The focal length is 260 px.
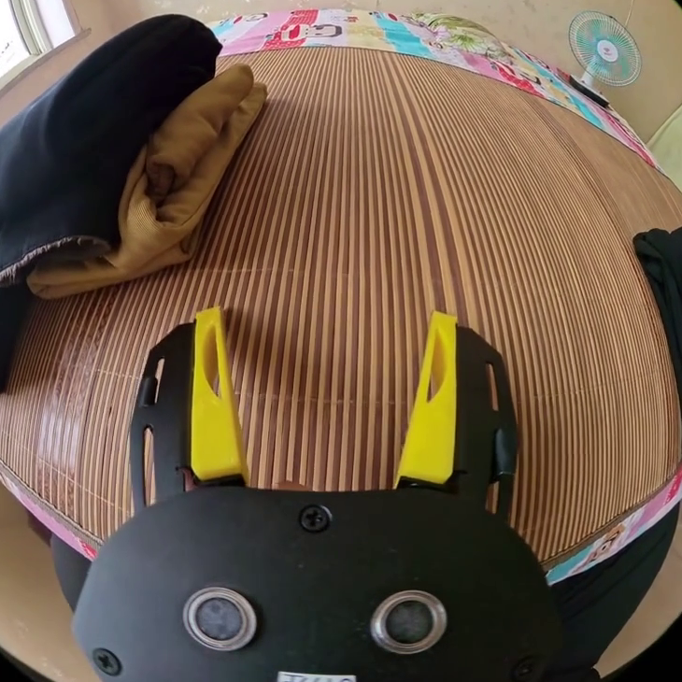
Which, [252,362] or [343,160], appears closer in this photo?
[252,362]

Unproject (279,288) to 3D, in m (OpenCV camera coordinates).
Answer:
(-0.041, -0.035, 0.173)

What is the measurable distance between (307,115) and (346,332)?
0.276m

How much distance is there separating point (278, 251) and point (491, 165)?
26.2cm

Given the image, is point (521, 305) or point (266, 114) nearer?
point (521, 305)

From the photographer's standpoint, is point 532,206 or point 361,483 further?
point 532,206

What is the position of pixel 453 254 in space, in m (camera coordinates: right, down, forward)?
(0.088, -0.065, 0.186)

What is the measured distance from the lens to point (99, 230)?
4.60 inches

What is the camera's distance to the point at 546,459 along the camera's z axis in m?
0.139

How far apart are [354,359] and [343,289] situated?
48 millimetres

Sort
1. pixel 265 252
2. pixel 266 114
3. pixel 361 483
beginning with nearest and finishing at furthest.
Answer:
pixel 361 483, pixel 265 252, pixel 266 114

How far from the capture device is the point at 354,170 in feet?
0.692

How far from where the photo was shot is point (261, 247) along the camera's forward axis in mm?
182

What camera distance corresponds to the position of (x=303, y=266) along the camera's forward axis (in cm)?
18.0

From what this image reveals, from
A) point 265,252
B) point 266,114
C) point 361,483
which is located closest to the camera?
point 361,483

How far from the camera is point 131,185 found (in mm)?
129

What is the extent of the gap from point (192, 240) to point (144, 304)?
63mm

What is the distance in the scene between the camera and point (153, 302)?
0.169 metres

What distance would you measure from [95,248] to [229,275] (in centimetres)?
10.5

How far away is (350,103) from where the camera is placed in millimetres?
254

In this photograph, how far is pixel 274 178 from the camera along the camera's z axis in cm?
20.5

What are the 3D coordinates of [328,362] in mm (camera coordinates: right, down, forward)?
(-8, 13, 159)

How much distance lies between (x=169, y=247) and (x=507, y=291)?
25.0 centimetres
